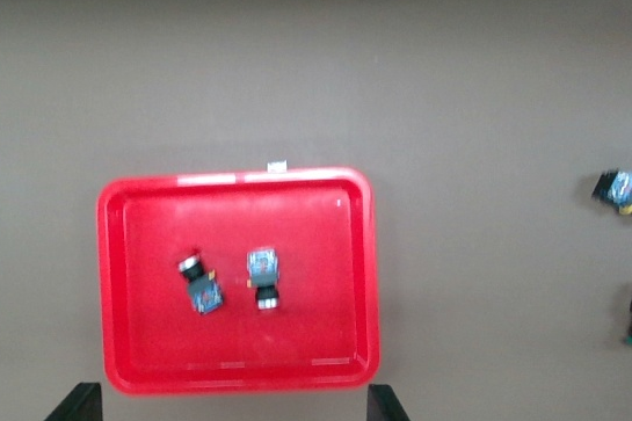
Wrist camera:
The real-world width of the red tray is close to 33cm.
